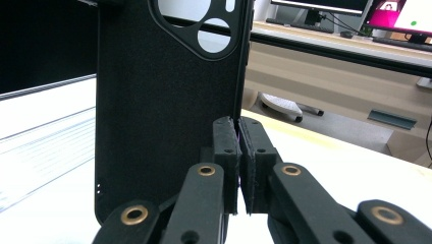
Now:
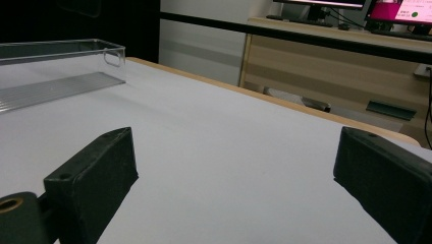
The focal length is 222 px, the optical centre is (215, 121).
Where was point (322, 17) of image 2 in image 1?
[318, 21]
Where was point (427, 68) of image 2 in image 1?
[430, 80]
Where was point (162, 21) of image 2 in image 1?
hidden
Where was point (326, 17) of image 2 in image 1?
[322, 21]
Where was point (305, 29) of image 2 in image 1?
[309, 37]
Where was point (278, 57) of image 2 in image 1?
[279, 64]
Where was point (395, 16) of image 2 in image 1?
[395, 24]
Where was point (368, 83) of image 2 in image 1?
[370, 93]
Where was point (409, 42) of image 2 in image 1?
[414, 53]
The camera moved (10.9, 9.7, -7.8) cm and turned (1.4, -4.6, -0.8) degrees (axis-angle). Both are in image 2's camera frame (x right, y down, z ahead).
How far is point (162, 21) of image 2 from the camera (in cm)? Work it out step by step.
Match in image 1: hidden, so can't triangulate
Estimated depth ≈ 173.1 cm
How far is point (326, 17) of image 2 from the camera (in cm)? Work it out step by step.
Match in image 1: (322, 21)
Lens distortion: small
Without the rotation = (322, 21) rotated by (-1.4, 4.6, 0.8) degrees = (345, 25)
Shift in x = 345 - 326 = 19 px
Pixels from centre = 345 - 215 = 130 px
Depth = (focal length * move right - pixels from centre * move ahead) / shift = (222 * 10.9 - 130 * (-7.8)) / 19 = (2419.8 - (-1014)) / 19 = 3433.8 / 19 = 180.7 cm
